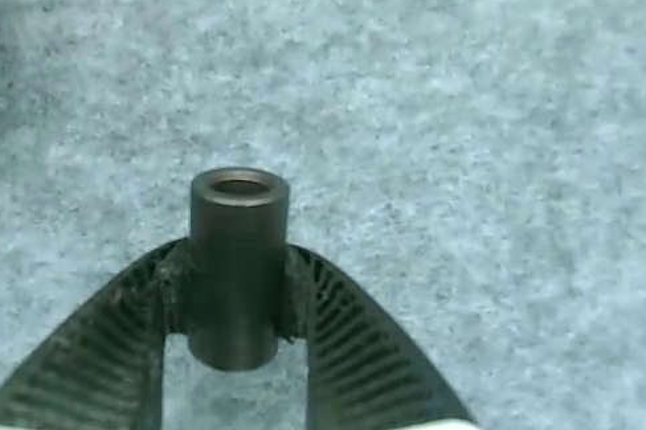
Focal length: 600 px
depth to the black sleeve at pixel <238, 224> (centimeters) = 10.7
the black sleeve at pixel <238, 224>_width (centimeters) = 1.7
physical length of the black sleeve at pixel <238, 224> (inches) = 1.6
